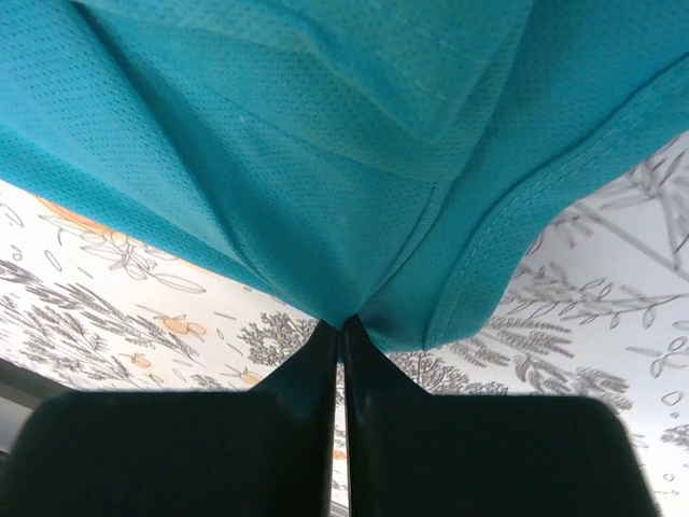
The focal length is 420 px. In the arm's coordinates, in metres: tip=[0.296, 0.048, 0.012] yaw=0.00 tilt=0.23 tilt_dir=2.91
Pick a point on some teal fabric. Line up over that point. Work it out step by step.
Teal fabric: at (364, 156)
Spot straight below the gripper: (341, 317)
Gap right in the picture ≈ 0.008 m
Gap up in the picture ≈ 0.071 m
Picture right, in the arm's axes = (cos(yaw), sin(yaw)) = (cos(0.00), sin(0.00)) = (1.000, 0.000)
Picture up, in the arm's axes = (-sin(yaw), cos(yaw)) = (0.000, 1.000)
Move = gap right × picture right + gap up × picture up = 0.008 × (1.000, 0.000) + 0.071 × (0.000, 1.000) = (0.008, 0.071) m
New position = tip + move = (0.296, 0.048) + (0.008, 0.071) = (0.304, 0.119) m
Length of the move = √(0.008² + 0.071²) = 0.071 m
Lined up already (within 0.02 m)? 0.071 ≥ 0.02, so no
